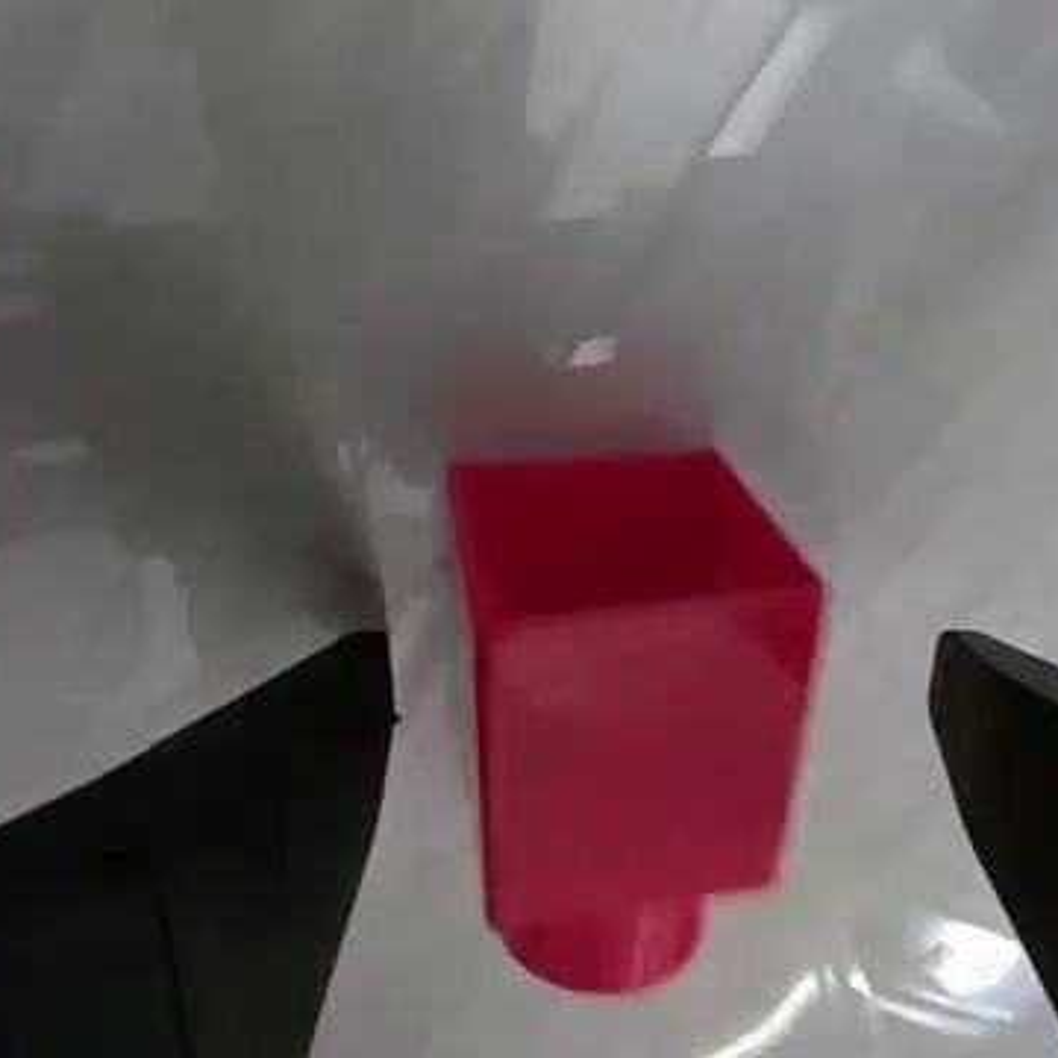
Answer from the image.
How long do you think the red block at pixel 618,692 is, in millimetres? Just the number.
61
Give me the width of the red block at pixel 618,692, please. Measure in millimetres. Just the number.
32
Please report the distance between the lens and the red block at pixel 618,692. Measure in millimetres. Just the number.
87
